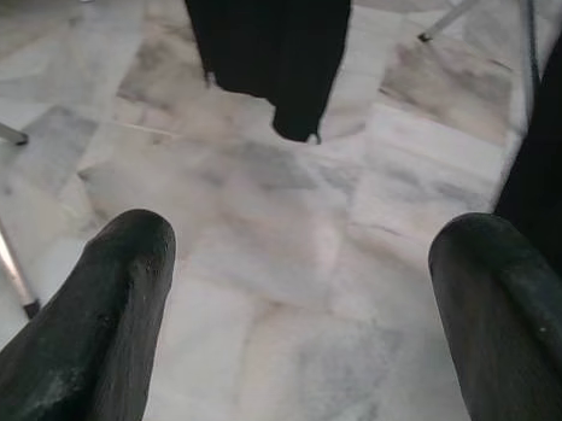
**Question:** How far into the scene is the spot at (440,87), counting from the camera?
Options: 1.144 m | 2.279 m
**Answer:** 1.144 m

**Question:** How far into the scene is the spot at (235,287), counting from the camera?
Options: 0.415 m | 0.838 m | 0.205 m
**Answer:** 0.838 m

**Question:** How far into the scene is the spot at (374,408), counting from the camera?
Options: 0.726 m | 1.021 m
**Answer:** 0.726 m

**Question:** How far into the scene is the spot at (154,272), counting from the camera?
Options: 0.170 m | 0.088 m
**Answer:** 0.088 m

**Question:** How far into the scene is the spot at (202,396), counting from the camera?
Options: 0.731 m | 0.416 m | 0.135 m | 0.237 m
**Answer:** 0.731 m

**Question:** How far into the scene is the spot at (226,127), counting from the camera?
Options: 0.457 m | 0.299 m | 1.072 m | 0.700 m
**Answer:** 1.072 m

